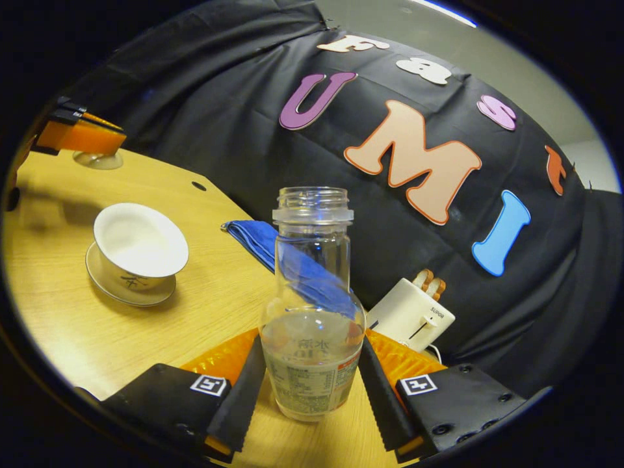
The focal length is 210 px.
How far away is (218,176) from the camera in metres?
0.728

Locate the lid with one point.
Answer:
(98, 159)

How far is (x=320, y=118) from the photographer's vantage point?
0.613m

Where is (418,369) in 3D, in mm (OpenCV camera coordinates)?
(54, 77, 73)

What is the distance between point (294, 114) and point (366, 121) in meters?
0.254

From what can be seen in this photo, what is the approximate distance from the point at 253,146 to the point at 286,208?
0.712 m

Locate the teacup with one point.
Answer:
(140, 242)

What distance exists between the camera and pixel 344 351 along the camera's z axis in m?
0.088

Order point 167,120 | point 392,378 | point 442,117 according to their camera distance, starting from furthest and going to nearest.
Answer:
point 167,120 → point 442,117 → point 392,378

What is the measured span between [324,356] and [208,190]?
0.751 meters

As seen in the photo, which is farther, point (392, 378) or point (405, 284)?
point (405, 284)

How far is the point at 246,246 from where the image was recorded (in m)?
0.461

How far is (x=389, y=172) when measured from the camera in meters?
0.553

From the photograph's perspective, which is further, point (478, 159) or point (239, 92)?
point (239, 92)

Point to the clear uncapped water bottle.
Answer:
(312, 305)

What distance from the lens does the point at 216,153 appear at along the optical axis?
730mm

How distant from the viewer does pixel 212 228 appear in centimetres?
45.0

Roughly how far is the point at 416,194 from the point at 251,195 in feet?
1.746

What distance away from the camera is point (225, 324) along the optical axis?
206 mm

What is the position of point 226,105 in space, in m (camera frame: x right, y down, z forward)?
(-0.384, -0.657, 0.706)
